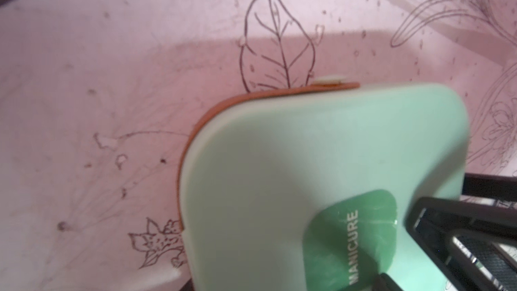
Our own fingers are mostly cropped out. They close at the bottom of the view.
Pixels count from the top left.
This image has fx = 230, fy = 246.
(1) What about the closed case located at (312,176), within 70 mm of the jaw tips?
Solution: yes
